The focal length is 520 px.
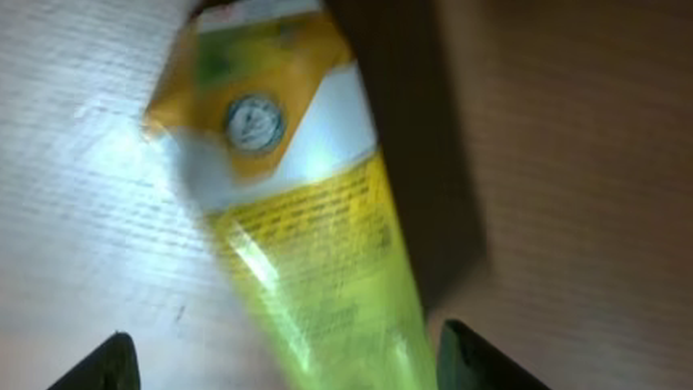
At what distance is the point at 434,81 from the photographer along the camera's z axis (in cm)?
15.2

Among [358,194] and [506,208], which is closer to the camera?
[358,194]

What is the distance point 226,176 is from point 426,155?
0.08 meters

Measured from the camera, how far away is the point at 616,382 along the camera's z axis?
0.23 m

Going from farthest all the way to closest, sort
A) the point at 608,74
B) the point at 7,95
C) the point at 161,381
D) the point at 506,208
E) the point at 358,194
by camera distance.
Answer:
the point at 161,381 > the point at 506,208 > the point at 608,74 > the point at 7,95 > the point at 358,194

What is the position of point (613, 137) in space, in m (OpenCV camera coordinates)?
(0.080, -0.018, 0.170)

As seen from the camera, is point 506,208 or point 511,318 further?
point 511,318

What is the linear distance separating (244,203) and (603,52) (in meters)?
0.11

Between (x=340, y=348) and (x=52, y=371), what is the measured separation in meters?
0.14

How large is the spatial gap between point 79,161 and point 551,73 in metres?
0.14

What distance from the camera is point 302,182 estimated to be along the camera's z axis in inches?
4.14

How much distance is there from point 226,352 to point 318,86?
0.14 metres

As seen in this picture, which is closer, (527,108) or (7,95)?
(7,95)

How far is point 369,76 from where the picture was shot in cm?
14.8

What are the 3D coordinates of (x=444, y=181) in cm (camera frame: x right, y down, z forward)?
(3.0, -0.4, 17.0)

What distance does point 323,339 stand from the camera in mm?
125

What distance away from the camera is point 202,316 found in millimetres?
188

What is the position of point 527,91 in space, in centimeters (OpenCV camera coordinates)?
(5.1, -3.0, 15.8)

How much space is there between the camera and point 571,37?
15.1 cm

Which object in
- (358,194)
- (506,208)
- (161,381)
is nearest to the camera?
(358,194)

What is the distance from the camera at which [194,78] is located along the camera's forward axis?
0.10m

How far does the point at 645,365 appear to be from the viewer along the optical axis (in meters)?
0.23

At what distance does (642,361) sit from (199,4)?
21.7 cm
